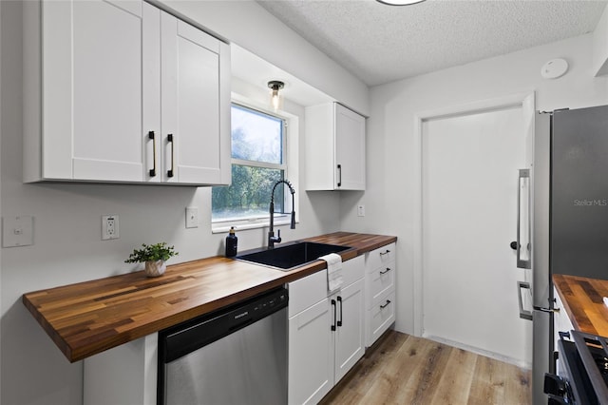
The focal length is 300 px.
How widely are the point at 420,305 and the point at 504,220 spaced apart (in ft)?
3.51

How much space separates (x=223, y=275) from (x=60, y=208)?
0.75 metres

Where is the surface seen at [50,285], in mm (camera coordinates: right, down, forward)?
(-1053, 346, 1236)

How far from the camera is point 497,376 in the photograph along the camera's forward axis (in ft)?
7.24

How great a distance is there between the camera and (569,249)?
1584 millimetres

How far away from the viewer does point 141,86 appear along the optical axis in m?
1.27

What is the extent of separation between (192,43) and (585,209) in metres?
2.18

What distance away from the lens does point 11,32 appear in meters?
1.15

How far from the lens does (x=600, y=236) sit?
1.52 m

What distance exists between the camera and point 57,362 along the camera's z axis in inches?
48.6

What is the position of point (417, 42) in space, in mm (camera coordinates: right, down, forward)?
(854, -1204, 2236)

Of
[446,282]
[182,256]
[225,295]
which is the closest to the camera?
[225,295]

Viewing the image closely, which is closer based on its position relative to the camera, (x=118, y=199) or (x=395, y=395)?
(x=118, y=199)

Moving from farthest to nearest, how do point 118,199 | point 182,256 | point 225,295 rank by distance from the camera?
point 182,256 > point 118,199 > point 225,295

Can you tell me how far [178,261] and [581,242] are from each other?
7.17 ft

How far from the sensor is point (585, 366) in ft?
2.31

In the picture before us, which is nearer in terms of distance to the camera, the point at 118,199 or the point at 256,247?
the point at 118,199

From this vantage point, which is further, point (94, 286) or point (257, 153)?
point (257, 153)

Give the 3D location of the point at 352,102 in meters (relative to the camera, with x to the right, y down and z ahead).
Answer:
(0.46, -0.95, 2.81)

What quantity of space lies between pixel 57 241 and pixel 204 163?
2.29 ft

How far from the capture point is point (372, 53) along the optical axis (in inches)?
95.2

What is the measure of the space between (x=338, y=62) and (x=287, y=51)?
0.73 m

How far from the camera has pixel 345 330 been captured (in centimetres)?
204
